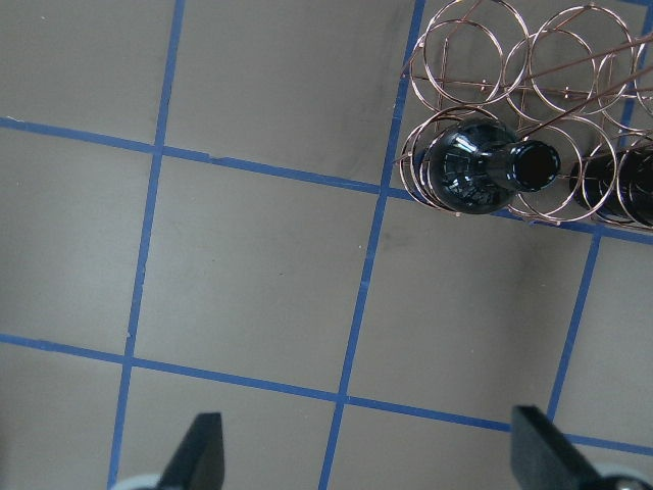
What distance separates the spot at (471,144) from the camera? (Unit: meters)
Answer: 0.333 meters.
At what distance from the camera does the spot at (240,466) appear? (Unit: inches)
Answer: 21.5 inches.
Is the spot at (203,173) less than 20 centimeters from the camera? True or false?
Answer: False.
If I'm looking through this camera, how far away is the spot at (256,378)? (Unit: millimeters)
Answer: 533 millimeters.
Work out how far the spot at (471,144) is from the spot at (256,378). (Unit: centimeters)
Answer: 35.2 centimeters.
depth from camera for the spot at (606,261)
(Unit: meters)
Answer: 0.514 meters.
